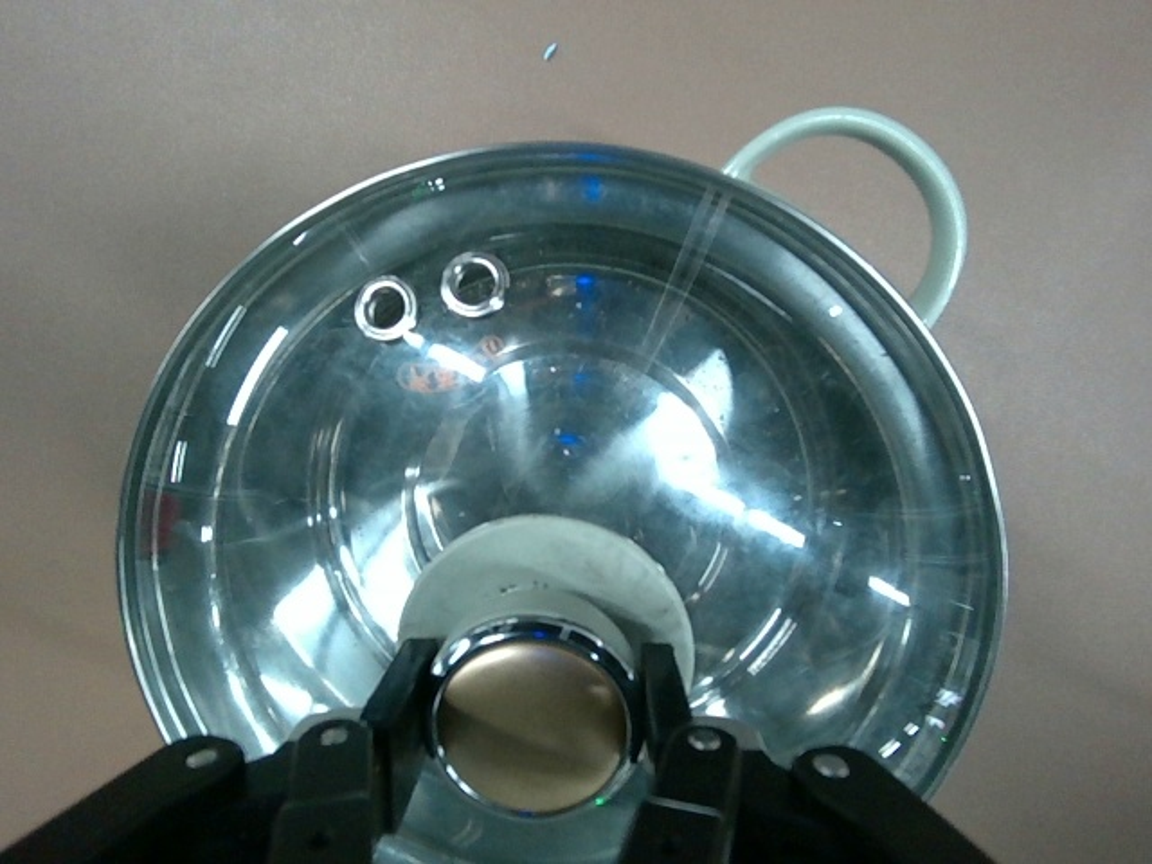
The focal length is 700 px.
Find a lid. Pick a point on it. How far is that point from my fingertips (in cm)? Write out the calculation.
Where the fingertips would meet: at (537, 703), depth ≈ 16.4 cm
Lid: at (605, 337), depth ≈ 20.1 cm
Forward = object depth − fingertip depth = 20.1 − 16.4 = 3.7 cm
Right of the fingertips ≈ 1.7 cm
Down from the fingertips ≈ -9.2 cm
Distance = √(forward² + right² + down²) = √(3.7² + 1.7² + (-9.2)²) = 10.1 cm
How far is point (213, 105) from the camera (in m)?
0.29
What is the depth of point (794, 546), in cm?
21.1
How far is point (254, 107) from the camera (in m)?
0.29
